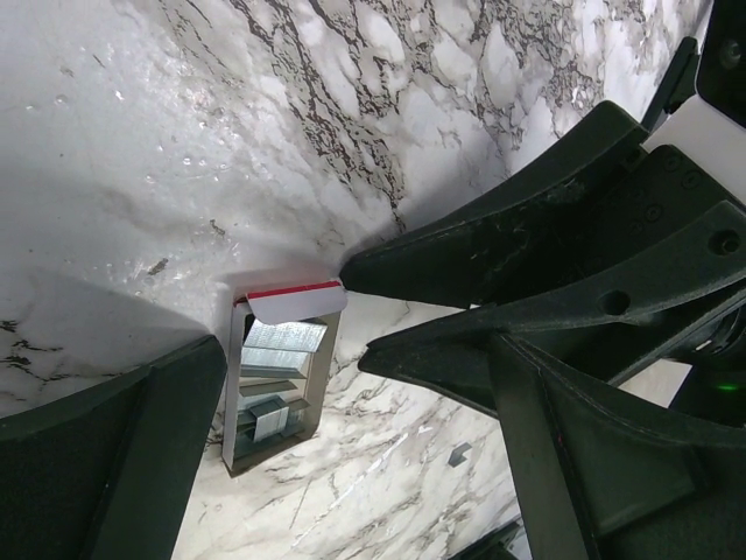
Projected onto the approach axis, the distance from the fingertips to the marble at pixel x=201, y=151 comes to 2.4 centimetres.
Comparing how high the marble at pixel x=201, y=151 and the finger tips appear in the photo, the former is higher.
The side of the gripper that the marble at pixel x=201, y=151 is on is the left.
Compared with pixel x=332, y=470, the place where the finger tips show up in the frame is higher.
